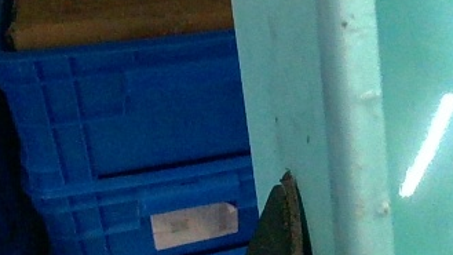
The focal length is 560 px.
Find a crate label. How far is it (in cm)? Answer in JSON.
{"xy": [193, 225], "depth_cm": 60.6}
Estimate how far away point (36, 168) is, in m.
0.510
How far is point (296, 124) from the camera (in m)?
0.089
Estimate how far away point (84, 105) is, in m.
0.487
